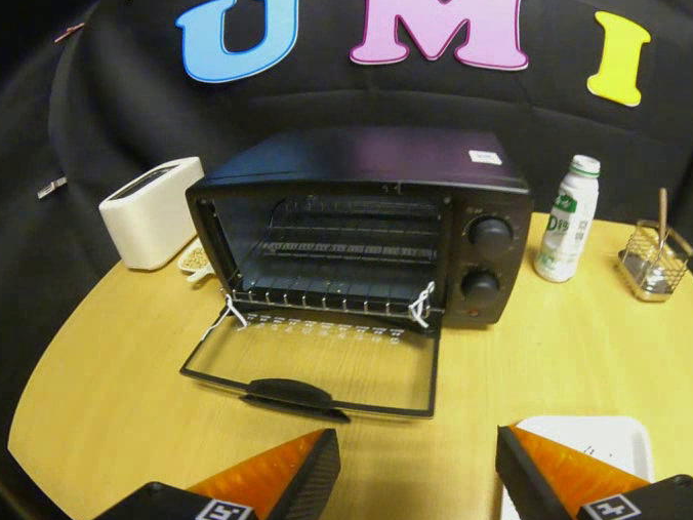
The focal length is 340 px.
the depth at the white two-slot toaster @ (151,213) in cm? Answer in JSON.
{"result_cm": 50.8}
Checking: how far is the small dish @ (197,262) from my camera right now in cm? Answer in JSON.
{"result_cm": 52.8}
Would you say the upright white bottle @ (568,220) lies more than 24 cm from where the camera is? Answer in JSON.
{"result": true}
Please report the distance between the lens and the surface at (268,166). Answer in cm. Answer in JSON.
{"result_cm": 33.4}
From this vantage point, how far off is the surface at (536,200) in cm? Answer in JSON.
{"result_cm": 69.5}
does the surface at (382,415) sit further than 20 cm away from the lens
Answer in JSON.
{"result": true}
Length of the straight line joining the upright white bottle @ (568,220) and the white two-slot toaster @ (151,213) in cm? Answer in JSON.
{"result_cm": 64.0}
